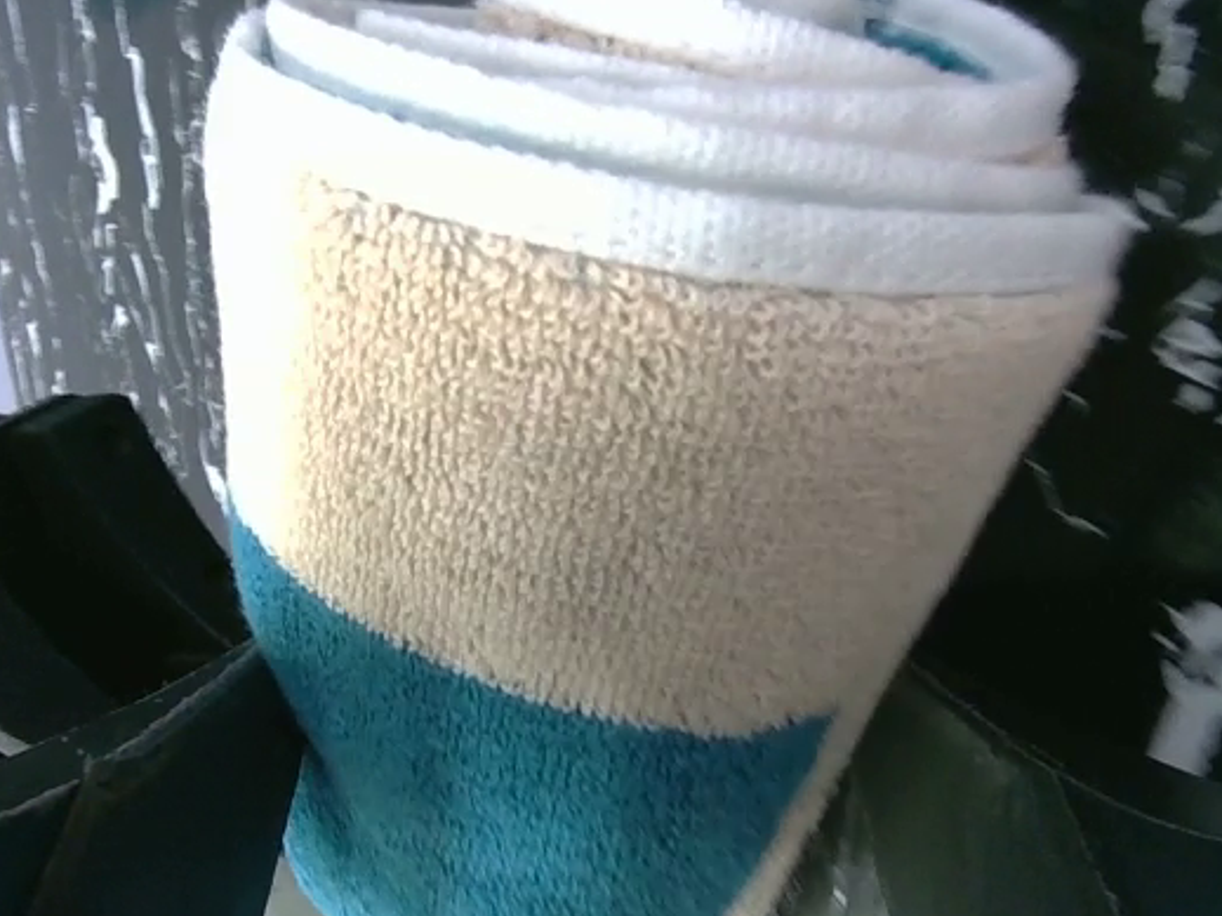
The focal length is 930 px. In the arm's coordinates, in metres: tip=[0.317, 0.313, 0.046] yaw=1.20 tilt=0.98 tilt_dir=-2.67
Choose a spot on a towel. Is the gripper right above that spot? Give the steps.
Towel: at (662, 293)
Where the gripper would land: (714, 595)
Offset right in the picture ≈ 0.054 m, ignoring height (the point only appears left of the landing spot because of the viewpoint)
Offset up in the picture ≈ 0.057 m
Picture right, in the arm's axes = (cos(yaw), sin(yaw)) = (cos(1.20), sin(1.20)) = (0.362, 0.932)
Picture up, in the arm's axes = (-sin(yaw), cos(yaw)) = (-0.932, 0.362)
Move = offset right × picture right + offset up × picture up = 0.054 × (0.362, 0.932) + 0.057 × (-0.932, 0.362) = (-0.034, 0.071) m
Target = tip + move = (0.317, 0.313) + (-0.034, 0.071) = (0.283, 0.384) m
Distance to move = √((-0.034)² + 0.071²) = 0.079 m
Lined up (within 0.02 m)? 0.079 ≥ 0.02, so no
